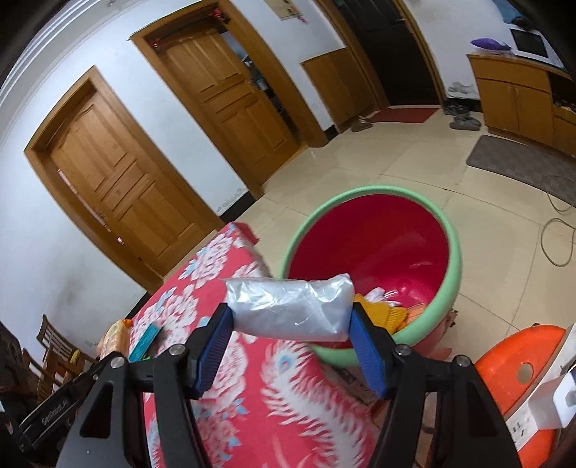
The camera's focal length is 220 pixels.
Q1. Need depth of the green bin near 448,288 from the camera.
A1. Around 15.4 cm

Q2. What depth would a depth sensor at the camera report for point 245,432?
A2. Around 15.2 cm

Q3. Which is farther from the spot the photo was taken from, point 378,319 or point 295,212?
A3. Point 295,212

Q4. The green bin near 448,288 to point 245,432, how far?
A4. Around 22.6 cm

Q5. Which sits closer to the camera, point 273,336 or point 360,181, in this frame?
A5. Point 273,336

